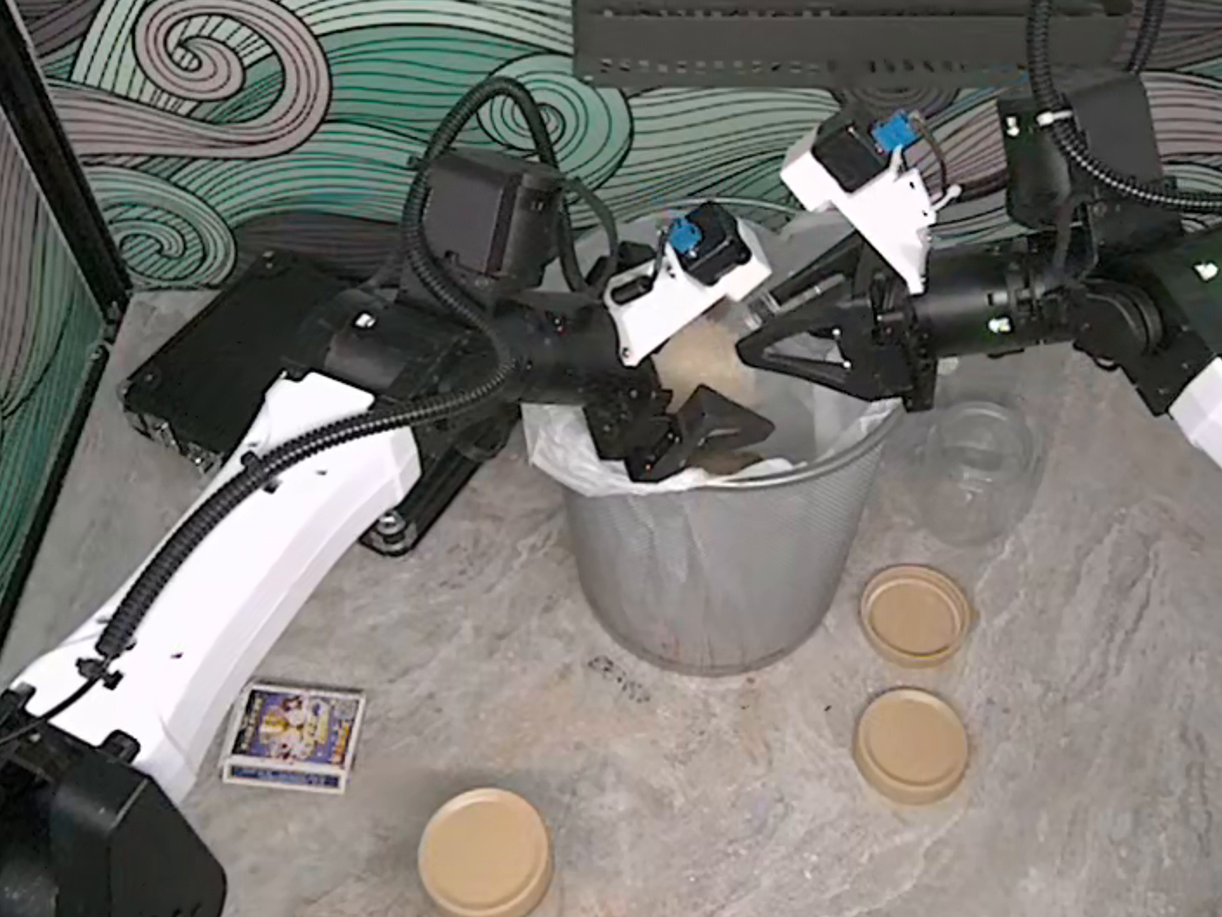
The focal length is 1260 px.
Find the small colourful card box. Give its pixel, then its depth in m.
(286, 734), 0.919 m
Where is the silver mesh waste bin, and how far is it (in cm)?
(718, 578), 85.9 cm
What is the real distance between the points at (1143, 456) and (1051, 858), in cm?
38.3
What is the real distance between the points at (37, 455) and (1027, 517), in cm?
88.0
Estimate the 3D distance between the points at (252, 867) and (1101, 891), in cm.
59.0
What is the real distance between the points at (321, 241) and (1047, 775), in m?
0.799
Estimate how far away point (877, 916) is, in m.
0.859
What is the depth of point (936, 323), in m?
0.629
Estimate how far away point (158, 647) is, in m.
0.468
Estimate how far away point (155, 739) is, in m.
0.448
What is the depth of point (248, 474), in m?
0.508
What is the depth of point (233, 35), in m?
1.071
